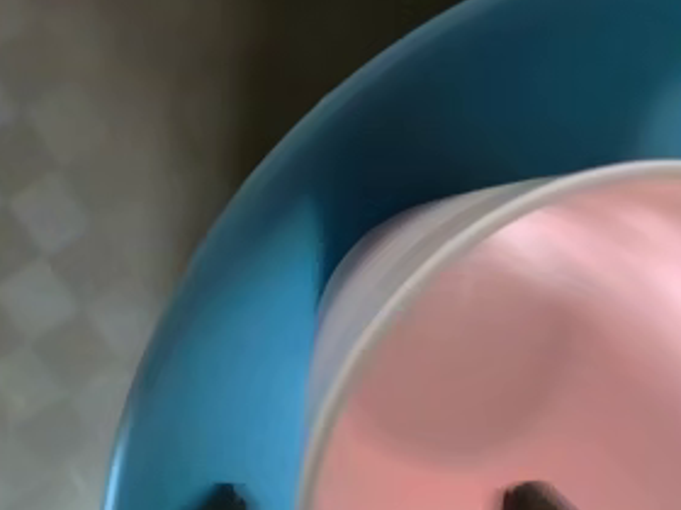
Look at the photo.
Operator: At what distance from the camera does pixel (1, 329) appear?
a: 156 mm b: 254 mm
Robot: a
Operator: Find the distance between pixel (86, 127) and the camera.
a: 153 mm b: 263 mm
Robot: a
Operator: Pixel (1, 329) and pixel (15, 465): distance?
a: 123 mm b: 256 mm c: 59 mm d: 28 mm
Robot: d
Operator: So how far is pixel (96, 154) from pixel (8, 341)?
a: 82 mm b: 41 mm
Robot: b
Operator: Need depth of pixel (96, 154) from the camera.
a: 154 mm b: 54 mm c: 260 mm d: 91 mm
Robot: a
